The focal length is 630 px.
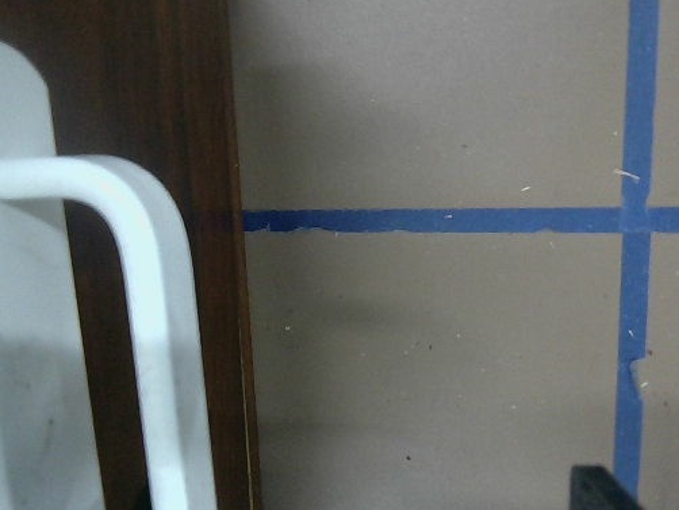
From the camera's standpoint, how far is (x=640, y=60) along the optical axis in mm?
230

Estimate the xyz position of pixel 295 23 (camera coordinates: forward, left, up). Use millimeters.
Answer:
(259, 18, 95)

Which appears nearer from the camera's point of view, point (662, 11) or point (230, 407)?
point (662, 11)

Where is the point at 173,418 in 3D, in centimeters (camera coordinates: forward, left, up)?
(10.9, 2.9, -2.8)

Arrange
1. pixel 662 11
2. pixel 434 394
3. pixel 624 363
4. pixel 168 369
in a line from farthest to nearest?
pixel 434 394 > pixel 624 363 > pixel 662 11 > pixel 168 369

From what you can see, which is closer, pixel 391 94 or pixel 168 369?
pixel 168 369

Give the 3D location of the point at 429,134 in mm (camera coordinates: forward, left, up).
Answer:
(253, -36, 48)

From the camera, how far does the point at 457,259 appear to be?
25.8 cm

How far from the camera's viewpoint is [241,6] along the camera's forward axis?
0.863 ft

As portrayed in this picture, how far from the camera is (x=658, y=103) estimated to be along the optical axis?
0.757ft

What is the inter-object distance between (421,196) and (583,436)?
11.8 centimetres

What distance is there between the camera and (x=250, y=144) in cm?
27.2

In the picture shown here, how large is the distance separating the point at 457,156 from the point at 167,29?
11.9 centimetres

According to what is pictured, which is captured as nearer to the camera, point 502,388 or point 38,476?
point 38,476

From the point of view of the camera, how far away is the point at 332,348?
0.278 meters

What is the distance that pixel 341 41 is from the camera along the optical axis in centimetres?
25.5

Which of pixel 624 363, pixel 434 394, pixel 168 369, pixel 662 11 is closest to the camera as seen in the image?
pixel 168 369

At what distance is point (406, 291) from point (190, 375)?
16.3cm

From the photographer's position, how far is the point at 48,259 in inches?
5.10

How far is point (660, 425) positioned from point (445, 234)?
112mm

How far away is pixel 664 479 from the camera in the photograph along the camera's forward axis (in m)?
0.252

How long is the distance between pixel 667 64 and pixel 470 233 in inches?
3.65

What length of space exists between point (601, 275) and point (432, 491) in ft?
0.388
